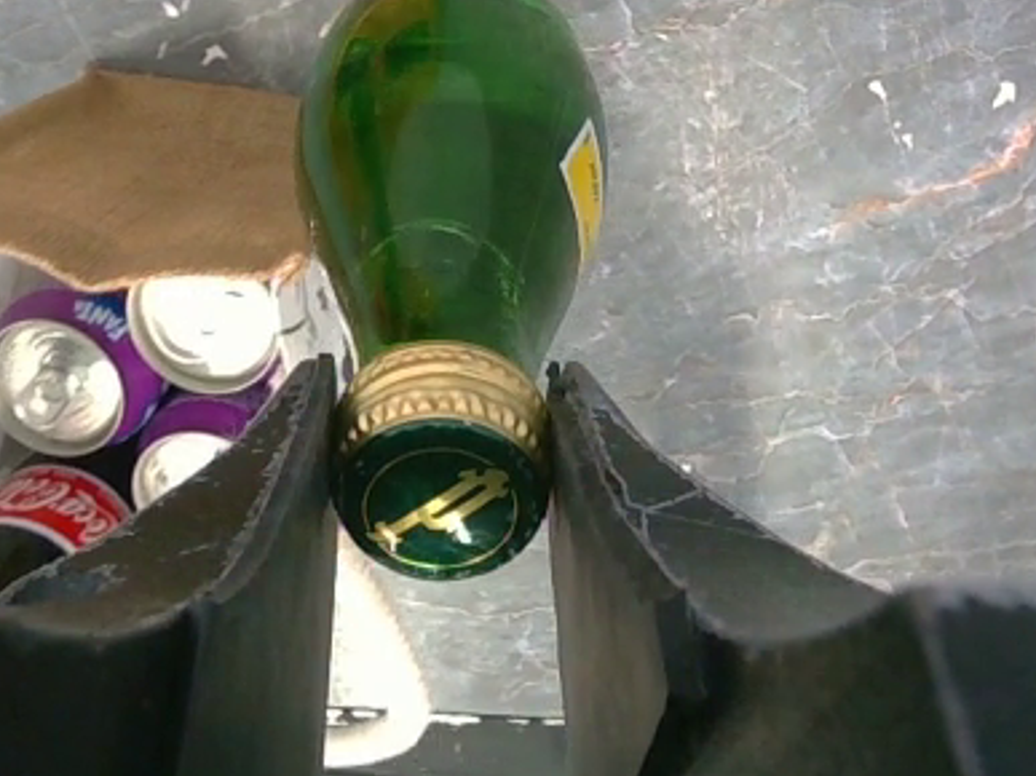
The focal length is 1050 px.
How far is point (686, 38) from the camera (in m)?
0.409
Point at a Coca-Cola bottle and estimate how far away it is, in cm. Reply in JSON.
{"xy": [52, 509], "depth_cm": 36.5}
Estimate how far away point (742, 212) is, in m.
0.431
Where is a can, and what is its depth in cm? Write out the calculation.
Pixel: (70, 389)
Edge pixels: (30, 296), (99, 447)
Size in the image = sqrt((99 - 30)**2 + (447 - 296)**2) = 166 px
True size ~ 5.9 cm
Depth = focal length * true size / size in the image = 1050 * 5.9 / 166 = 37.3 cm
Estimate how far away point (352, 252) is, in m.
0.161
